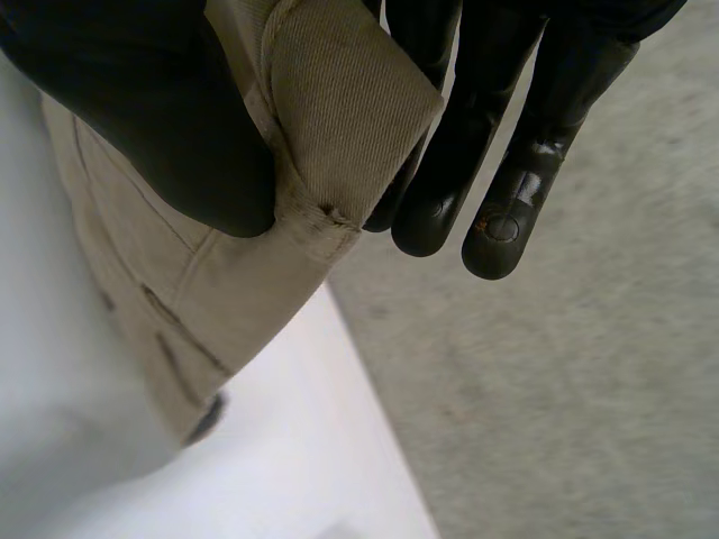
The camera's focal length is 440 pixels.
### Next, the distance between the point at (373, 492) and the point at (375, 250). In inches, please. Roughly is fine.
15 inches

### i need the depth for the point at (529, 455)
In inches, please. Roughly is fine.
27 inches

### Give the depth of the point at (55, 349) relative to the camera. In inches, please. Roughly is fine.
14 inches

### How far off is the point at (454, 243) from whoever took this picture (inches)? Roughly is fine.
29 inches

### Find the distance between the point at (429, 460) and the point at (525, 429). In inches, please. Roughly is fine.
7 inches

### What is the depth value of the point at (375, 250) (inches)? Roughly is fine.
31 inches

